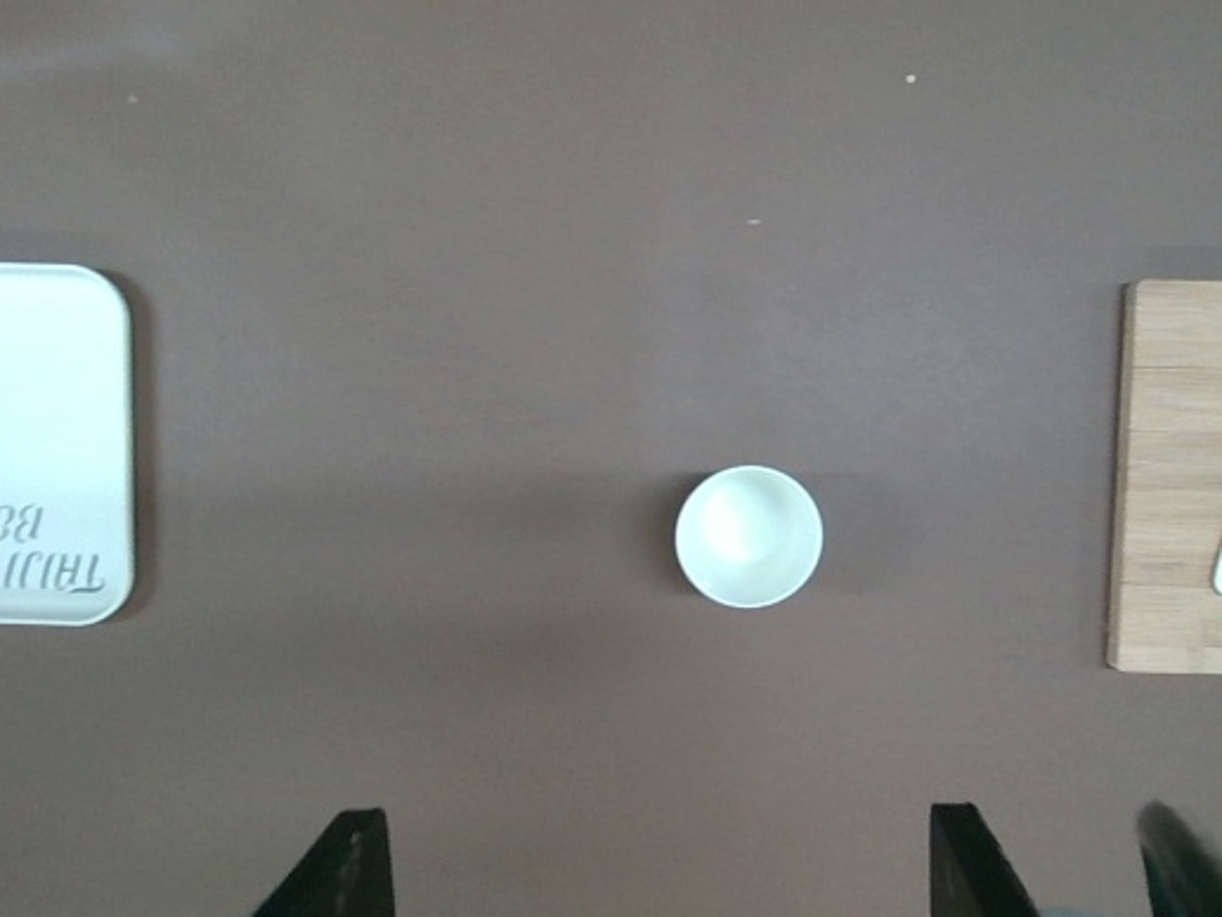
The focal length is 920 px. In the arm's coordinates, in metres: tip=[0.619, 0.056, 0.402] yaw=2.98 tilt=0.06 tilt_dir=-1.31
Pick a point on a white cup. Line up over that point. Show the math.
White cup: at (748, 528)
Where the gripper would land: (712, 548)
Gap right in the image: about 0.022 m
Gap up in the image: about 0.011 m
Image right, in the arm's axes = (cos(yaw), sin(yaw)) = (cos(2.98), sin(2.98)) = (-0.987, 0.161)
Image up, in the arm's axes = (-sin(yaw), cos(yaw)) = (-0.161, -0.987)
Move = gap right * image right + gap up * image up = 0.022 * (-0.987, 0.161) + 0.011 * (-0.161, -0.987) = (-0.023, -0.007) m
New position = tip + move = (0.619, 0.056) + (-0.023, -0.007) = (0.596, 0.049) m
Length of the move = sqrt((-0.023)^2 + (-0.007)^2) = 0.024 m
Lined up before moving (within 0.02 m)? 0.024 >= 0.02, so no
